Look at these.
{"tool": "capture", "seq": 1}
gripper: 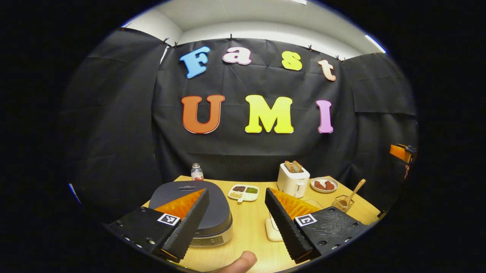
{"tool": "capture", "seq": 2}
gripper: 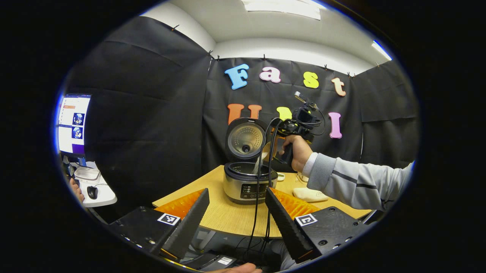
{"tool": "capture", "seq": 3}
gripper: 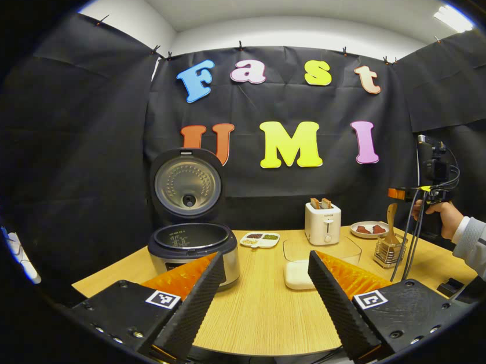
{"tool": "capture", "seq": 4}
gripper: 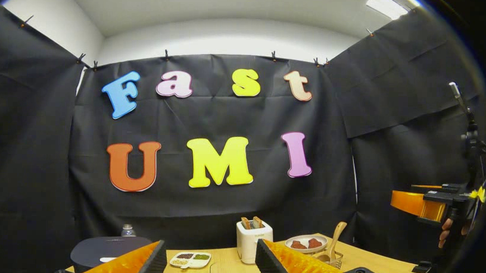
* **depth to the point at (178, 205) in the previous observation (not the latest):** 56.6cm
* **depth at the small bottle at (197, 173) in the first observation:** 59.7cm
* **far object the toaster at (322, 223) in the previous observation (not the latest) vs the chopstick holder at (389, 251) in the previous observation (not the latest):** The toaster
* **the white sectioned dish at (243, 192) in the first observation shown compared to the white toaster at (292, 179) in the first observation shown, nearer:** The white toaster
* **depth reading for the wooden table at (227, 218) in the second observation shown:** 30.6cm
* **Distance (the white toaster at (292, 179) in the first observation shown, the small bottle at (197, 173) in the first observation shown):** 47.8cm
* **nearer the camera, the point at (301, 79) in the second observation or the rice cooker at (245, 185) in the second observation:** The rice cooker at (245, 185) in the second observation
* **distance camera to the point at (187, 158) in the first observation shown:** 74.7cm
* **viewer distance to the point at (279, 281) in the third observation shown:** 41.6cm
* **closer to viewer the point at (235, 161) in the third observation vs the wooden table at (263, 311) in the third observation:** The wooden table at (263, 311) in the third observation
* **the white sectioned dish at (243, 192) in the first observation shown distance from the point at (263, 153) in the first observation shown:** 30.8cm
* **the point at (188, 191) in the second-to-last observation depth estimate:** 57.0cm
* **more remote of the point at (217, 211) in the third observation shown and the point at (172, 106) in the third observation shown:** The point at (172, 106) in the third observation shown
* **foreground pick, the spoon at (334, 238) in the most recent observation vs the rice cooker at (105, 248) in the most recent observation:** The rice cooker
